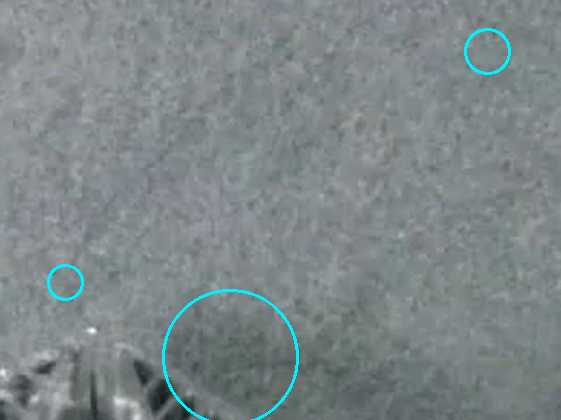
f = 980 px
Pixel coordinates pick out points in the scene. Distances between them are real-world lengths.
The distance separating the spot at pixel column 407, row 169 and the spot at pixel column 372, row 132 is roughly 0.7 cm.
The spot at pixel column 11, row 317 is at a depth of 14.2 cm.
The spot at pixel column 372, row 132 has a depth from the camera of 14.8 cm.
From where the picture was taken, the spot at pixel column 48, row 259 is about 14.3 cm away.
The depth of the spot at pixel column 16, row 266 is 14.2 cm.
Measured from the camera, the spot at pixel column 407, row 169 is 14.8 cm away.
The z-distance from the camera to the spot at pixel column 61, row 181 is 14.4 cm.
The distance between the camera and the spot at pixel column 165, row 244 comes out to 14.4 cm.
